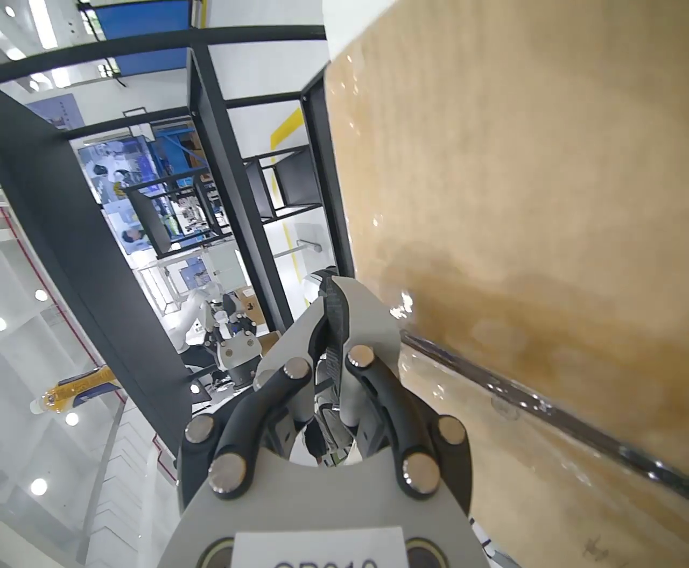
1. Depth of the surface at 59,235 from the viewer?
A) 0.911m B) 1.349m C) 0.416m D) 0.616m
C
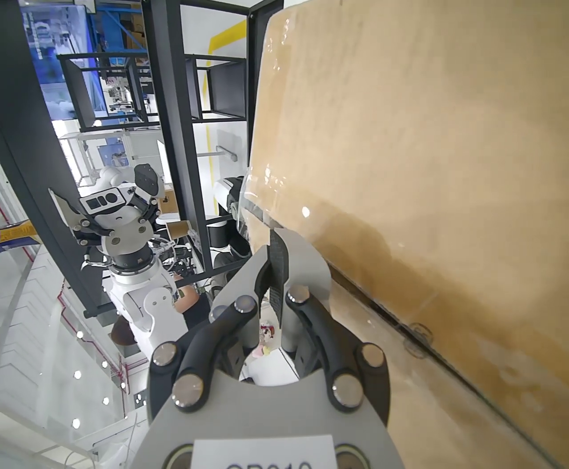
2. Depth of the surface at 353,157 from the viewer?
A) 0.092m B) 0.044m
A
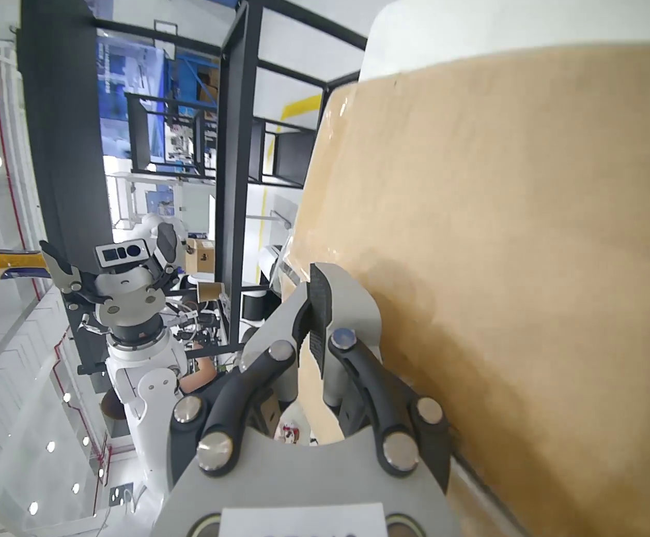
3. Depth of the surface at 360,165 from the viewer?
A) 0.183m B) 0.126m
B
